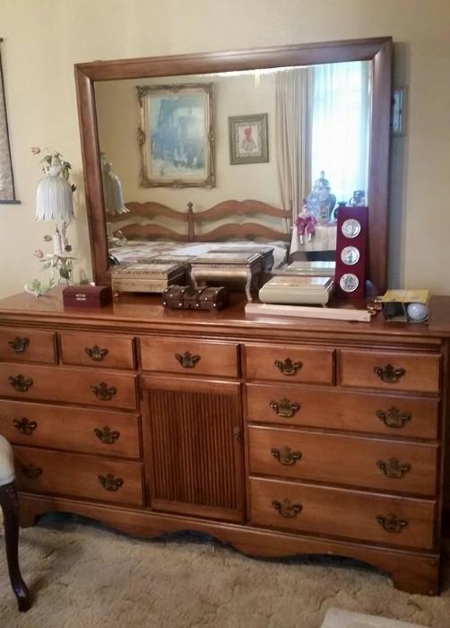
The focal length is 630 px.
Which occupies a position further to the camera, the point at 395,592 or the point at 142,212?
the point at 142,212

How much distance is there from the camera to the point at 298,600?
2076 millimetres

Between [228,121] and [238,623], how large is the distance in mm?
1762

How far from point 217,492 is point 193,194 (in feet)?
3.76

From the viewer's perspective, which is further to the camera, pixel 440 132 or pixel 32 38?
pixel 32 38

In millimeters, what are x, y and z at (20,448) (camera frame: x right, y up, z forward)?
(-809, -530, 2488)

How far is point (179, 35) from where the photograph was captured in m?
2.46

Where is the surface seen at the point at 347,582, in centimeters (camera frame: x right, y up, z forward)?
(42, -92, 215)

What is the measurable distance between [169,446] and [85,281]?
2.93 feet

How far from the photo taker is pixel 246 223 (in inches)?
96.7

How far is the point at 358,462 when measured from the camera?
205cm

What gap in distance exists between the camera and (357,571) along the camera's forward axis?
2211 mm

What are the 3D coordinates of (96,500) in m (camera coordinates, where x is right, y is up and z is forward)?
(-0.50, -0.72, 2.44)

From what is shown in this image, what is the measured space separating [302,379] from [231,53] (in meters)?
1.23

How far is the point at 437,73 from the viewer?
2.20 meters

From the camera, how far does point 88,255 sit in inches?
110

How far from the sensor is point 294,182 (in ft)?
7.75

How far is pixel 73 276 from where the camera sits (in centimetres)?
284

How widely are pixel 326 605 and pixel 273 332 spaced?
90 centimetres

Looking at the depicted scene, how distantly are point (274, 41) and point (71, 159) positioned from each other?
99 centimetres
